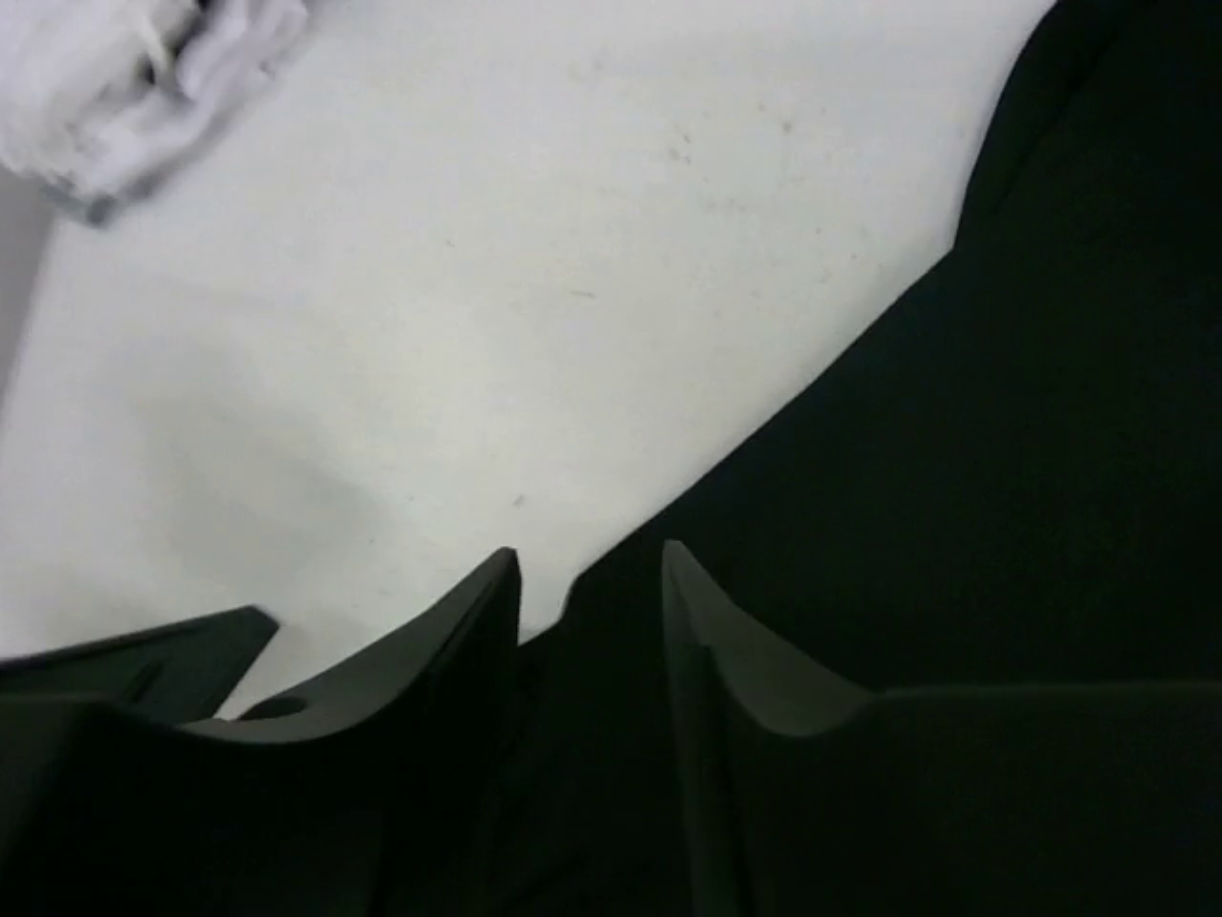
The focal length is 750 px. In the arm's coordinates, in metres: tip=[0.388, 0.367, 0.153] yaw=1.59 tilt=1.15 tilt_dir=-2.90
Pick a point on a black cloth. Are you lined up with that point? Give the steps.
Black cloth: pixel (982, 505)
Where the gripper would land if lowered vertically: (761, 592)
Error right in the image ≈ 0.071 m
Error up in the image ≈ 0.023 m
Image right, in the arm's axes = (cos(yaw), sin(yaw)) = (cos(1.59), sin(1.59)) = (-0.019, 1.000)
Image up, in the arm's axes = (-sin(yaw), cos(yaw)) = (-1.000, -0.019)
Move = error right · image right + error up · image up = 0.071 · (-0.019, 1.000) + 0.023 · (-1.000, -0.019) = (-0.024, 0.071) m
Goal = tip + move = (0.388, 0.367) + (-0.024, 0.071) = (0.364, 0.438) m
Distance to move = √((-0.024)² + 0.071²) = 0.075 m
Lined up (within 0.02 m)? 0.075 ≥ 0.02, so no
